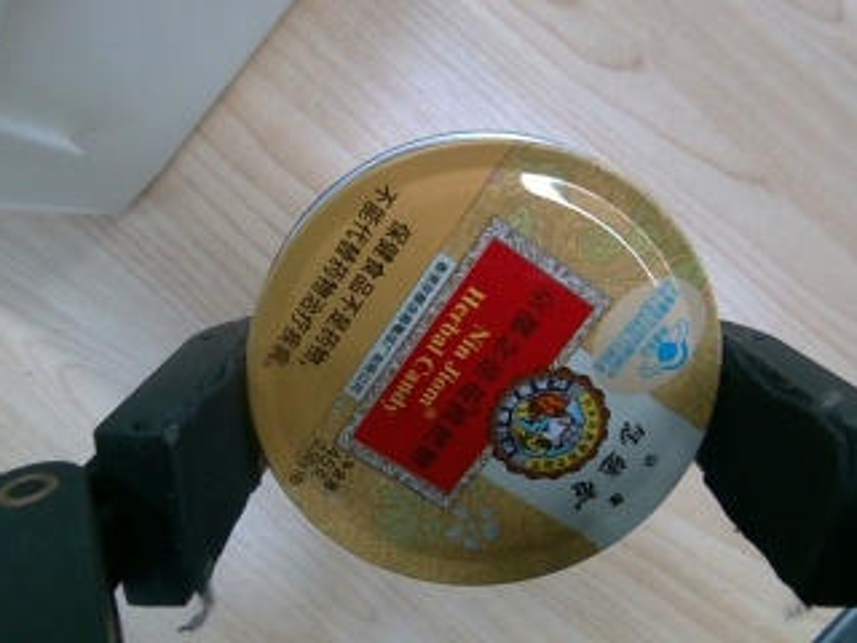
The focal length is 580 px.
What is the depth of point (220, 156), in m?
0.208
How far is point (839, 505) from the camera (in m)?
0.066
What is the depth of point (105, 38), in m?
0.126
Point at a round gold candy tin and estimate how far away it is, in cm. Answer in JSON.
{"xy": [486, 344], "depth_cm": 8.0}
